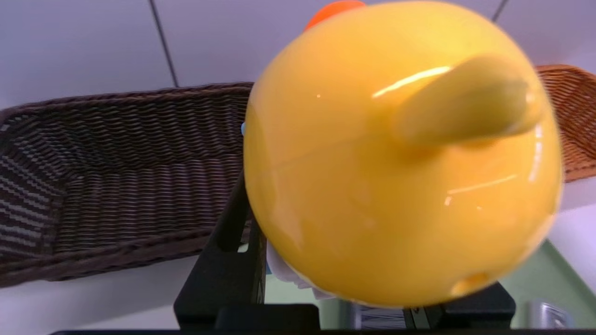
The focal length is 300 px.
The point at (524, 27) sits 42 cm from the camera.
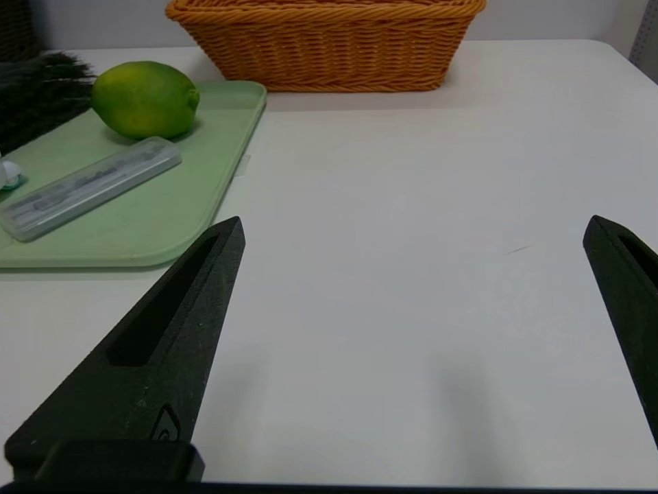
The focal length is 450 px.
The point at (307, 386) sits 21 cm from the camera.
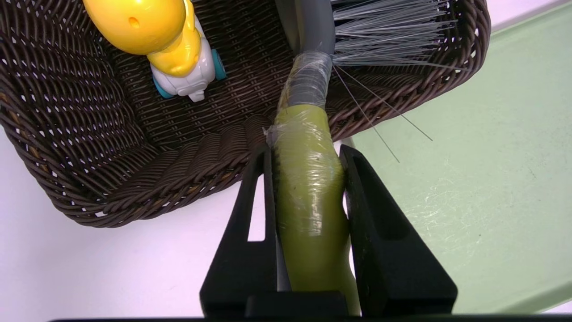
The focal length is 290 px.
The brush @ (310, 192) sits 10 cm from the camera.
